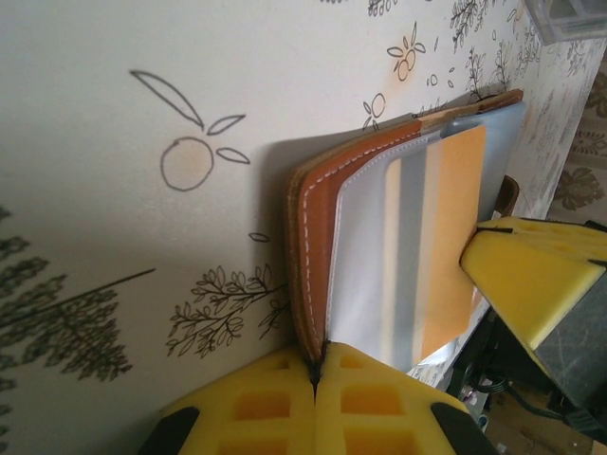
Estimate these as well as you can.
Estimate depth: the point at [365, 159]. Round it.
8 cm
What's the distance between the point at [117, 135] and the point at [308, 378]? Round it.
5 cm
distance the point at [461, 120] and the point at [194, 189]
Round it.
9 cm
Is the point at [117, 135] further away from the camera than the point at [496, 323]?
No
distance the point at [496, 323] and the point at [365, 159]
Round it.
35 cm
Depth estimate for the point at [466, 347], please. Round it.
34 cm
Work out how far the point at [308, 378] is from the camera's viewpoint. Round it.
7 cm
